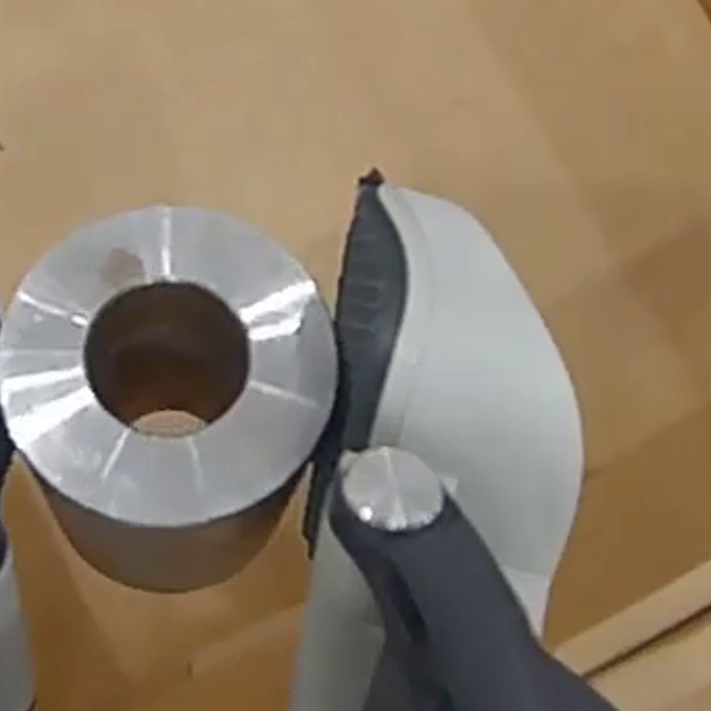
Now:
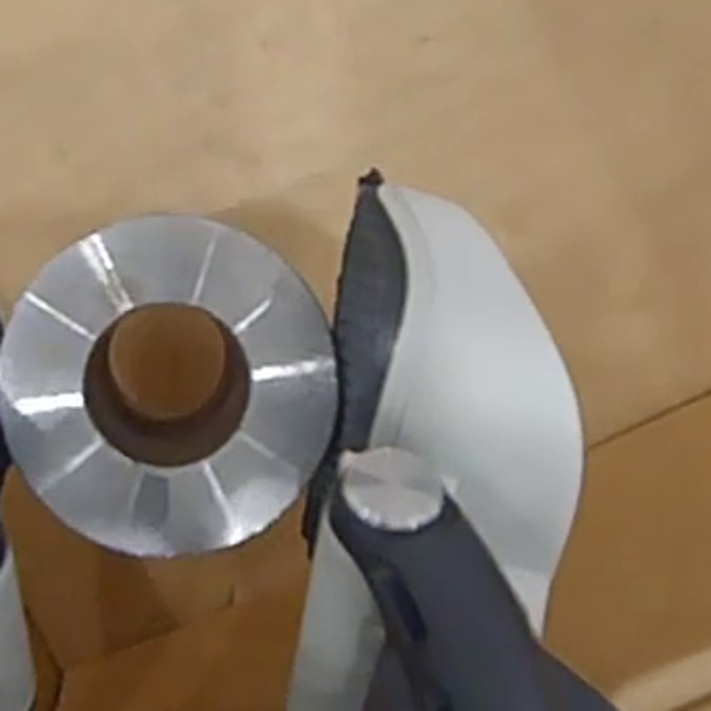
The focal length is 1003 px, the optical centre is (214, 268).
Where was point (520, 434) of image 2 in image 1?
moved
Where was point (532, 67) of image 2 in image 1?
hidden
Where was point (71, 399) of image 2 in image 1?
moved
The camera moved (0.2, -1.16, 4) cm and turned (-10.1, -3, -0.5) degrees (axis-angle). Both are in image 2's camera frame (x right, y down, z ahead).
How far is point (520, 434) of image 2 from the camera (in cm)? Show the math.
Same point in image 1: it moved, so can't triangulate
Depth by eye ≈ 10.0 cm
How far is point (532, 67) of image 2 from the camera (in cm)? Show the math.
Same point in image 1: hidden, so can't triangulate
Depth by eye ≈ 16.4 cm
